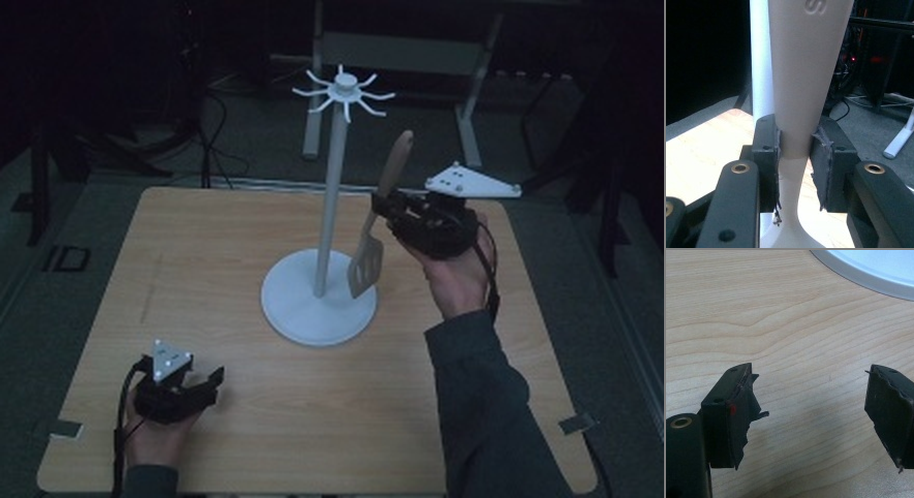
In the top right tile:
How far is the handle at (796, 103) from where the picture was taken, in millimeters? 79 millimeters.
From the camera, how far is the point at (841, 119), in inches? 69.2 inches.
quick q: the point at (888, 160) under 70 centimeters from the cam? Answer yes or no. No.
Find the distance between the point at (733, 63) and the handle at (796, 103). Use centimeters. 167.2 centimeters.
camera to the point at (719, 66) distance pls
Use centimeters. 154.5 centimeters.
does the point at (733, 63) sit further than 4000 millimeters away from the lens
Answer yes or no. No.
